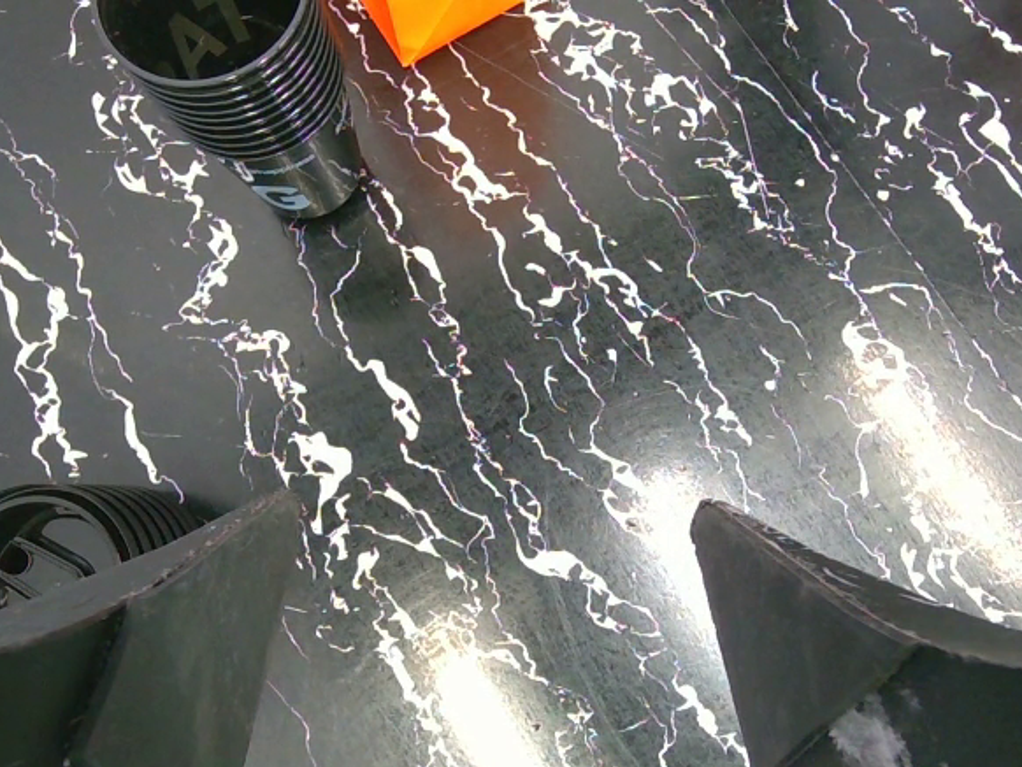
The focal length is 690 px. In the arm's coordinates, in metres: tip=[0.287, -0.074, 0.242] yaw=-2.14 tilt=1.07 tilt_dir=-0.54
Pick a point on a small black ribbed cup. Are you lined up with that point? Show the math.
Small black ribbed cup: at (243, 71)
Where the gripper would land if it went straight down: (520, 546)
Gap right in the image ~ -0.110 m
Gap up in the image ~ 0.181 m
Image right, in the arm's axes = (cos(yaw), sin(yaw)) = (cos(-2.14), sin(-2.14)) = (-0.539, -0.842)
Image up, in the arm's axes = (-sin(yaw), cos(yaw)) = (0.842, -0.539)
Move = gap right * image right + gap up * image up = -0.110 * (-0.539, -0.842) + 0.181 * (0.842, -0.539) = (0.212, -0.005) m
Target = tip + move = (0.287, -0.074) + (0.212, -0.005) = (0.499, -0.079) m
Distance to move = sqrt(0.212**2 + (-0.005)**2) = 0.212 m
Lined up (within 0.02 m)? 0.212 >= 0.02, so no
